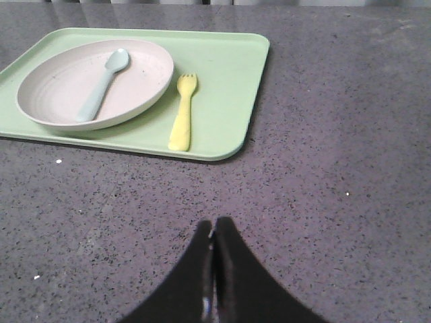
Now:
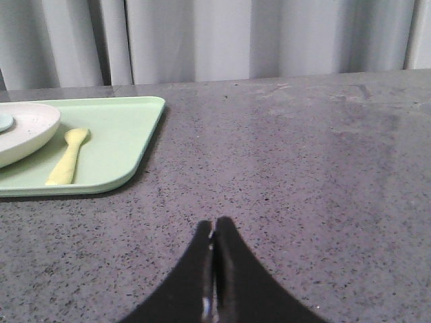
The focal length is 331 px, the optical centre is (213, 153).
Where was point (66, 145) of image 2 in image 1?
[178, 95]
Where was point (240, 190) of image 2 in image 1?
[342, 179]
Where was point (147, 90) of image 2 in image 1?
[248, 16]
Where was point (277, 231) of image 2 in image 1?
[375, 235]
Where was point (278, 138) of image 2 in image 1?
[389, 112]
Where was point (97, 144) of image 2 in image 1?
[206, 96]
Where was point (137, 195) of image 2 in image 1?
[245, 168]
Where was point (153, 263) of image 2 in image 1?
[262, 246]
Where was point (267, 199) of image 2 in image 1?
[368, 195]
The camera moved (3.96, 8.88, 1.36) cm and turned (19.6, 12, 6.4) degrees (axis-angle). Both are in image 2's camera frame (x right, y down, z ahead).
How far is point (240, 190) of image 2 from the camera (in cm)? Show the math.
Same point in image 1: (342, 179)
Lens distortion: small
Corrected for the turn = (342, 179) rotated by (-19.6, -12, -6.4) degrees = (282, 284)
Shift in y = 284 - 190 = 94 px
Pixels from centre = 284 - 153 = 131 px
Depth = (focal length * move down - pixels from centre * move ahead) / shift = (331 * 8.88 - 131 * 1.36) / 94 = (2939.28 - 178.16) / 94 = 2761.12 / 94 = 29.4 cm
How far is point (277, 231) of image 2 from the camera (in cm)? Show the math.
Same point in image 1: (375, 235)
Lens distortion: small
Corrected for the turn = (375, 235) rotated by (-19.6, -12, -6.4) degrees = (327, 341)
Shift in y = 341 - 231 = 110 px
Pixels from centre = 341 - 153 = 188 px
Depth = (focal length * move down - pixels from centre * move ahead) / shift = (331 * 8.88 - 188 * 1.36) / 110 = (2939.28 - 255.68) / 110 = 2683.6 / 110 = 24.4 cm
